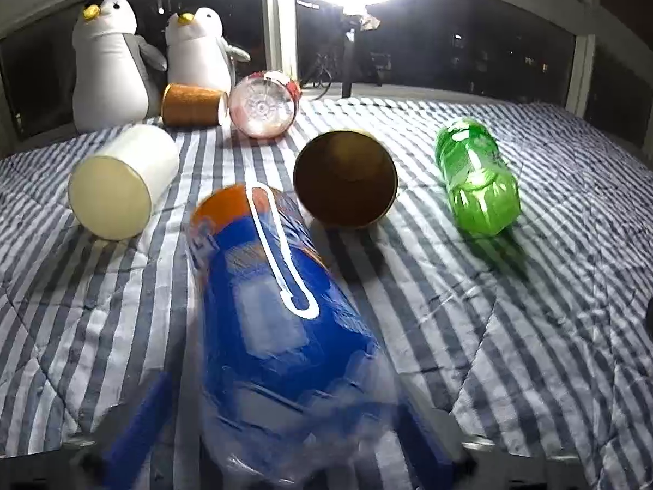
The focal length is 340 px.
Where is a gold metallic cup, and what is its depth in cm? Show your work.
Location: (345, 178)
Edge pixels: (292, 179), (398, 179)
Size in pixels = 398 - 292 = 106 px
Physical size: about 7.3 cm
Depth = focal length * physical size / size in pixels = 340 * 7.3 / 106 = 23.4 cm
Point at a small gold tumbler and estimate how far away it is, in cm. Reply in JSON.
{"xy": [192, 105], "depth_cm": 41.9}
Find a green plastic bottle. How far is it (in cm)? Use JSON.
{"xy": [476, 178], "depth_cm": 20.3}
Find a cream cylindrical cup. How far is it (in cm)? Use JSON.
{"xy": [121, 181], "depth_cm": 21.7}
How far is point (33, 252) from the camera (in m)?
0.25
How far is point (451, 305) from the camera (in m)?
0.18
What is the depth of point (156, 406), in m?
0.10
